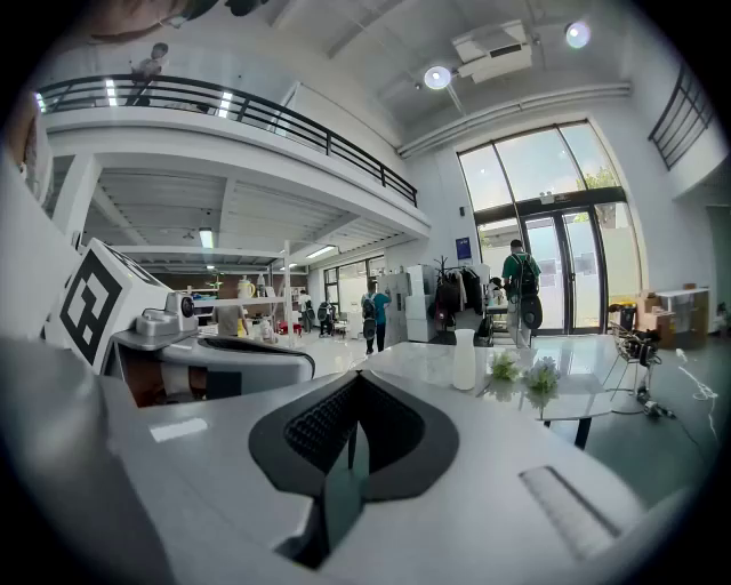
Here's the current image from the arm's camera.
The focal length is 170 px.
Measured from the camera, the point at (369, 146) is 3.13 m away.
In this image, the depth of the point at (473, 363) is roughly 0.58 m.
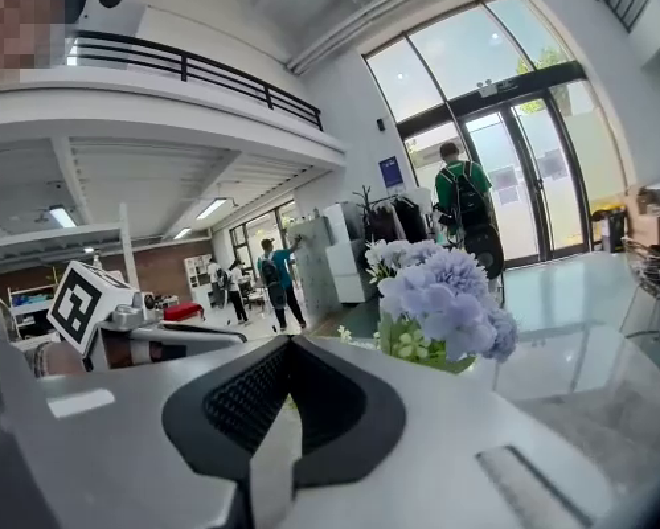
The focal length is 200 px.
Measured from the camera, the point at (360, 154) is 3.21 m away.
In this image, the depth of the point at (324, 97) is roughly 3.19 m.
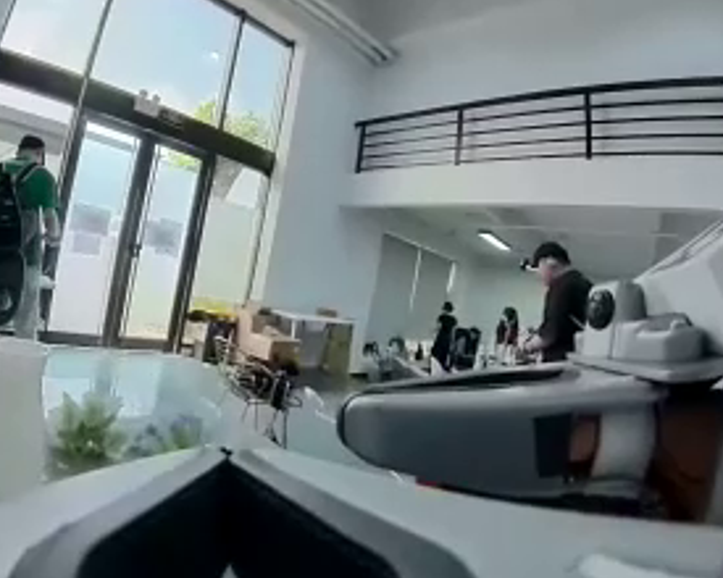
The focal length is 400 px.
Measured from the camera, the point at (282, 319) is 4.61 m away.
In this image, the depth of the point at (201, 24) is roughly 3.84 m.
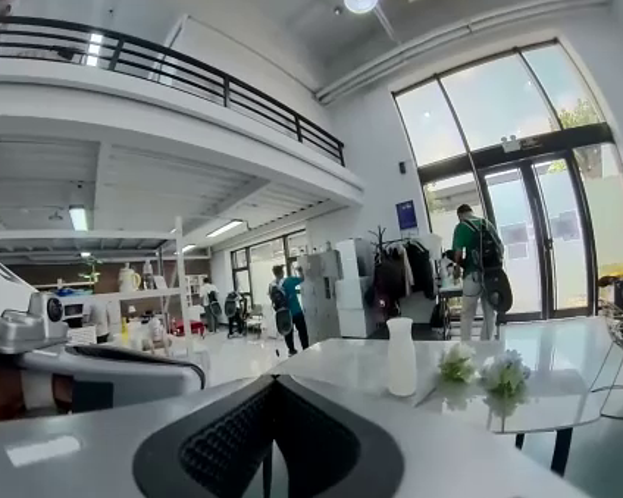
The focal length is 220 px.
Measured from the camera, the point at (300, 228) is 5.27 m away.
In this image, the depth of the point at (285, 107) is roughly 3.10 m.
